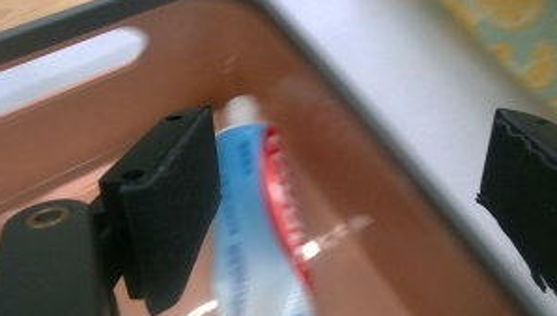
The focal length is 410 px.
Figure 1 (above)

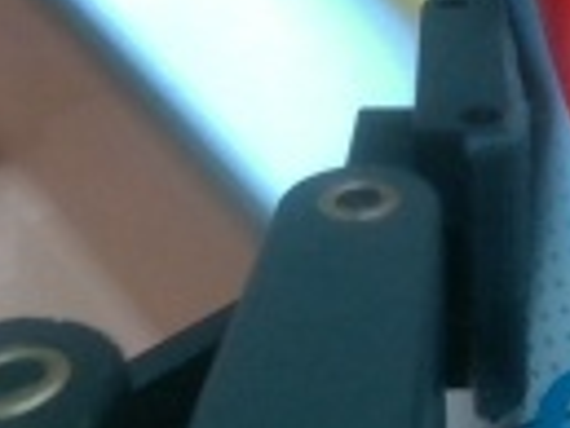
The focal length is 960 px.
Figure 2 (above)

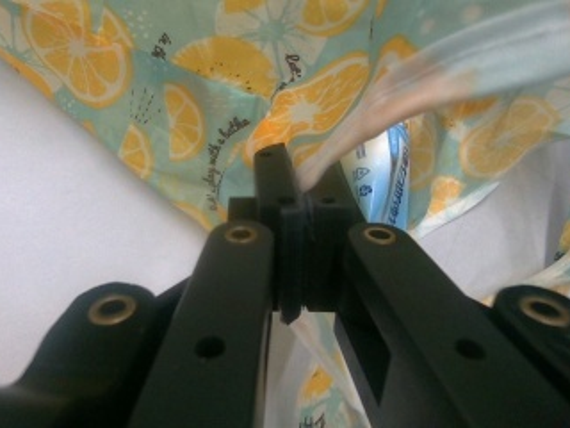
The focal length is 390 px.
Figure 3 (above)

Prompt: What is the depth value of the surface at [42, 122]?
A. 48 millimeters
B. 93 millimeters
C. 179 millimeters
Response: C

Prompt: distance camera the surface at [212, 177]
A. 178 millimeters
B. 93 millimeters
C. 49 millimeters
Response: A

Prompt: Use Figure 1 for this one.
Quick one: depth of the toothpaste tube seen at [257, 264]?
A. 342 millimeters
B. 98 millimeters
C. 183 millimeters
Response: C

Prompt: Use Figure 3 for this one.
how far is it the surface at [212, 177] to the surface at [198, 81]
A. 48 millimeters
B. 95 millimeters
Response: A

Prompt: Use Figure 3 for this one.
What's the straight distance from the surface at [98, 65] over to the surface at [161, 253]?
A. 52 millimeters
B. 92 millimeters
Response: B

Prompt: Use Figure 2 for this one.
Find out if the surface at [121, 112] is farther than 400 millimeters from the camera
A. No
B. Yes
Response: A

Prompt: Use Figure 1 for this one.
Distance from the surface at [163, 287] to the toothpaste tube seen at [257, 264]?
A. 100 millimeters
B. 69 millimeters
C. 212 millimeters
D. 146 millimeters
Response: A

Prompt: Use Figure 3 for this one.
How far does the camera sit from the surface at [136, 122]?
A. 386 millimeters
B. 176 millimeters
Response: B

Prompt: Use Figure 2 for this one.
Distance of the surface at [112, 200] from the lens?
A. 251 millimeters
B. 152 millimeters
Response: A

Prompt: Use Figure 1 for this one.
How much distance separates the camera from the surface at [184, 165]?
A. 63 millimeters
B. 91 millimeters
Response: B

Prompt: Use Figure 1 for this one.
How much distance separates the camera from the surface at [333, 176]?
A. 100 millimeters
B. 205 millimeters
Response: B

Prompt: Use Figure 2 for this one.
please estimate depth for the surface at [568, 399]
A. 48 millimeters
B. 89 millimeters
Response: B

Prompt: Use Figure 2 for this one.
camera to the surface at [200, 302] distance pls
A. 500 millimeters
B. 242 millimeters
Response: B

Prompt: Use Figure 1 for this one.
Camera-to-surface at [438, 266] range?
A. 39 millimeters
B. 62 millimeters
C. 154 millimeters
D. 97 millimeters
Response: C

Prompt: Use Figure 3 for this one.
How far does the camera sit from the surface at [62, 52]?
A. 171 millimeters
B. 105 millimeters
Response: A

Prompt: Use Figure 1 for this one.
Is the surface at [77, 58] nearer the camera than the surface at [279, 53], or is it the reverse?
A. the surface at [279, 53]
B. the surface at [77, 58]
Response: A

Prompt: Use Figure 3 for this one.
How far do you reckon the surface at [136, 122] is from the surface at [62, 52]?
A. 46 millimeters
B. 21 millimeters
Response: A

